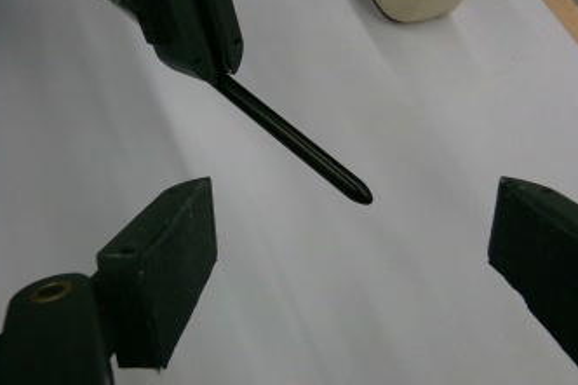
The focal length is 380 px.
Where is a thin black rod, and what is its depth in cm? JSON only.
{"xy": [260, 112], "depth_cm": 13.8}
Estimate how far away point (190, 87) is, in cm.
23.5
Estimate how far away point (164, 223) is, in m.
0.074
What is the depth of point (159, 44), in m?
0.132
